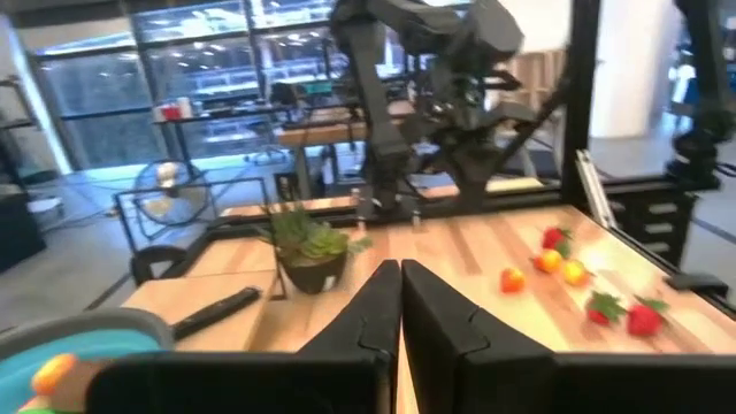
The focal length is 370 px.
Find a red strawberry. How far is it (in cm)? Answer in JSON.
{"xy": [645, 321], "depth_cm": 38.6}
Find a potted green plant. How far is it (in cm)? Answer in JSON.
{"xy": [313, 247], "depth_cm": 52.7}
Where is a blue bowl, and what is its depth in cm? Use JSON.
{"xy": [106, 334], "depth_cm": 31.8}
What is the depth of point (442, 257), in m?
0.60
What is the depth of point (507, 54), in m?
0.41
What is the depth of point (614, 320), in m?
0.40
